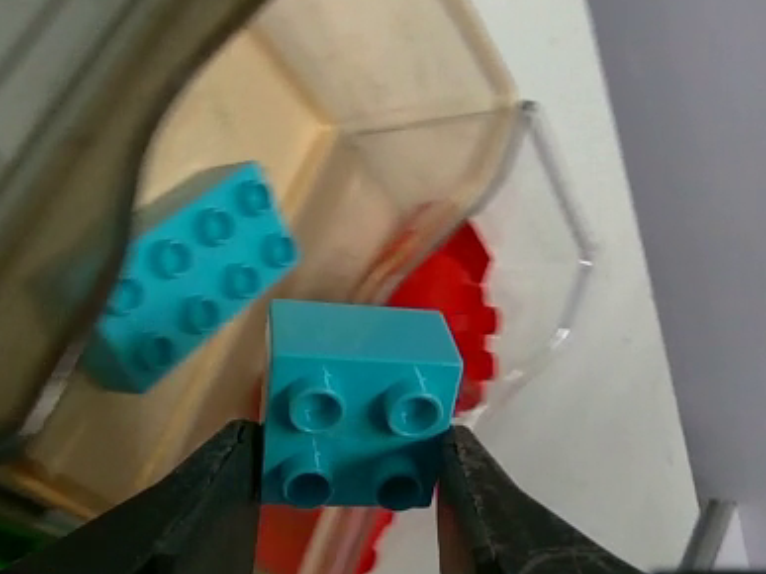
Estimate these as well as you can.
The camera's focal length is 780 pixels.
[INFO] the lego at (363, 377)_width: 0.030 m.
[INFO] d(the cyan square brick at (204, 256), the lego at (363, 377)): 0.085 m.
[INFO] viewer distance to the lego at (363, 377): 0.127 m.
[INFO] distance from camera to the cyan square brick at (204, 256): 0.196 m.
